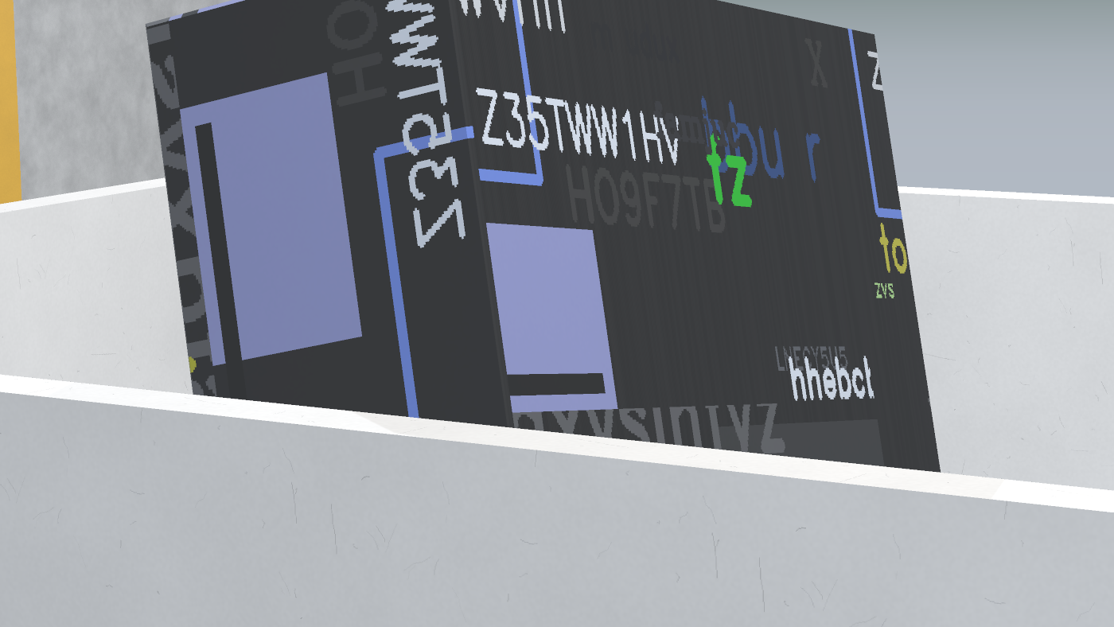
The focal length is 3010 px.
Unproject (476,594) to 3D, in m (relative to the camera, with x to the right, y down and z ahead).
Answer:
(-0.011, 0.038, 0.410)

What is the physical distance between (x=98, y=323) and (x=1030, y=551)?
0.379m

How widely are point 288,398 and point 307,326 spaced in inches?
0.49

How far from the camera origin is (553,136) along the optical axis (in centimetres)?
50.2

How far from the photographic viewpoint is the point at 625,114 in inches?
20.67

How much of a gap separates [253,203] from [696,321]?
85 millimetres

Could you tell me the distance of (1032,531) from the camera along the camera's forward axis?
365 millimetres

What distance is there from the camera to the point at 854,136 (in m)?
0.608

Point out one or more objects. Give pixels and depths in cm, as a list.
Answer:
- box [546,220]: 49.5 cm

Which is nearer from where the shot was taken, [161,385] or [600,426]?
[600,426]

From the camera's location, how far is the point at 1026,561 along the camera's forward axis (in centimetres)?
36.6

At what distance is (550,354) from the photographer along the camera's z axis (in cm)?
48.9

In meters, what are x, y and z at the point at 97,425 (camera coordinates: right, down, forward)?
(-0.067, 0.016, 0.441)

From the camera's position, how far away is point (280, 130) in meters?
0.498

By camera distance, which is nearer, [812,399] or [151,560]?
[151,560]

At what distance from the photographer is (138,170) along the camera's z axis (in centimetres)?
494.8

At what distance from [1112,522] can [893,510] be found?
29 millimetres

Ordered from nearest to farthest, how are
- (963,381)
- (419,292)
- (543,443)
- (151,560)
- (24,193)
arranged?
1. (543,443)
2. (151,560)
3. (419,292)
4. (963,381)
5. (24,193)
